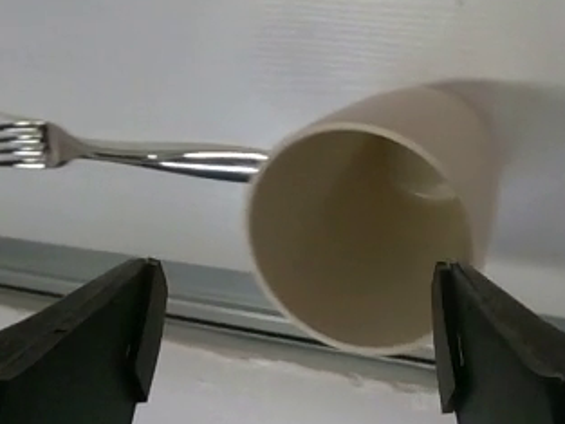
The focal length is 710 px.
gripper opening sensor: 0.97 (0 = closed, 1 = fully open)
<question>how far away is the spot at pixel column 9, row 92 from the camera in this shot
Give it in cm. Just the number.</question>
<answer>39.4</answer>
<question>Give me the depth of the cup at pixel column 361, row 233. Give it in cm. Just the number.</question>
<answer>27.5</answer>
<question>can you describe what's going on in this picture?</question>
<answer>a robot gripper's two dark fingers are reaching toward a beige cup seen from above. a shiny metal fork lies to the left of the cup, with its handle pointing toward it. both are on a pale surface, with a greyish strip running across the lower part of the view.</answer>
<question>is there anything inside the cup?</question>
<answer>no, the cup looks empty.</answer>
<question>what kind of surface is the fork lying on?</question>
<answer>it's lying on a plain, pale whitish surface.</answer>
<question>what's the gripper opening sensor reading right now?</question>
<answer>it reads 0.97</answer>
